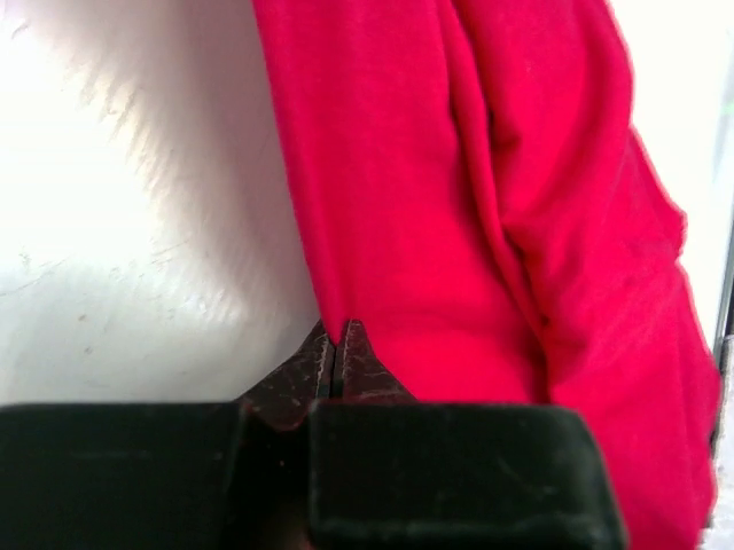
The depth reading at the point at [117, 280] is 4.7 inches.
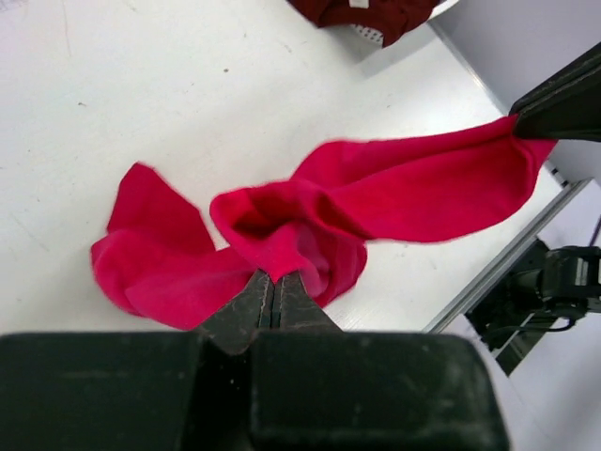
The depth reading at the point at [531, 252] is 23.5 inches.
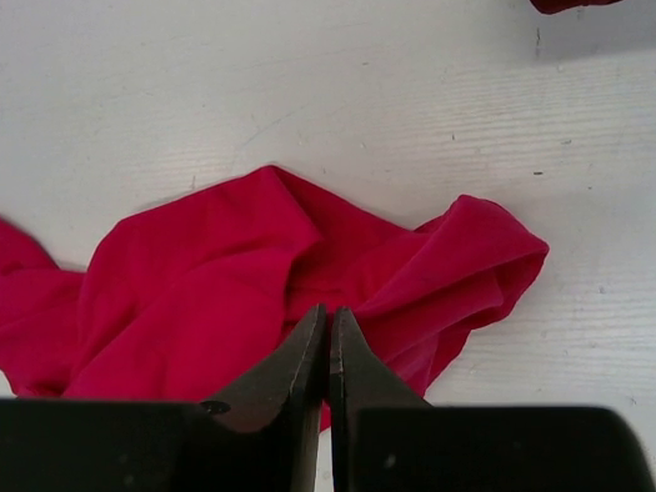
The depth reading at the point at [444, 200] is 11.4 inches.
